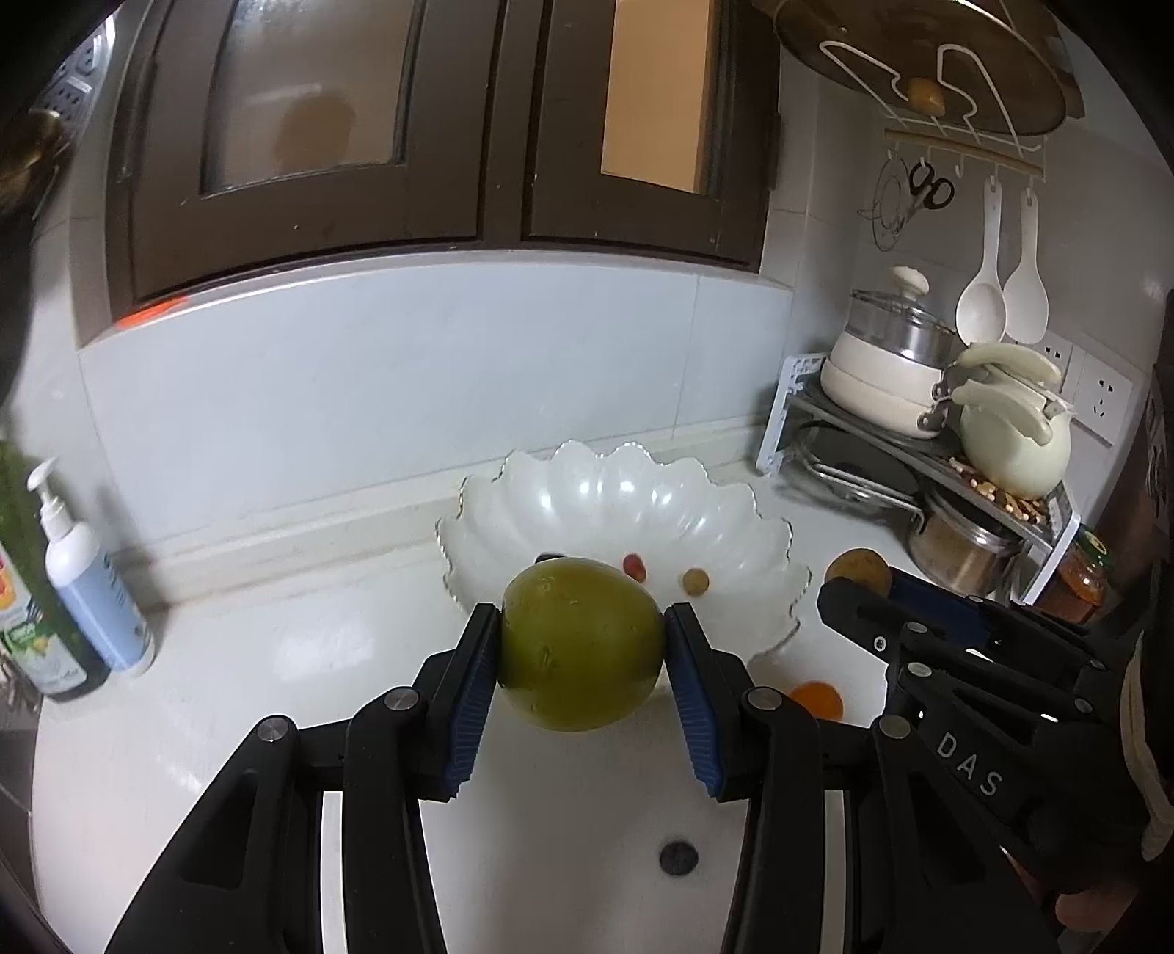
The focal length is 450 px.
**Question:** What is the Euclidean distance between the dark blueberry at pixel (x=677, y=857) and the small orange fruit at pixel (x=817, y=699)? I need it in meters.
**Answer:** I'd say 0.140m.

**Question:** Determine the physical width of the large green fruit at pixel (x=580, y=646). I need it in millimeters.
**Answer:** About 39mm, judging by the image.

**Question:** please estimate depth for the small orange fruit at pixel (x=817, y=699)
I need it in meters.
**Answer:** 0.253m from the camera.

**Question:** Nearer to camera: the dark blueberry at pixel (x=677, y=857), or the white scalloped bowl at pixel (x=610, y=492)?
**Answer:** The dark blueberry sits closer.

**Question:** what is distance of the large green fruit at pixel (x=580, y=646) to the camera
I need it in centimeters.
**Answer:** It's 9.5cm away.

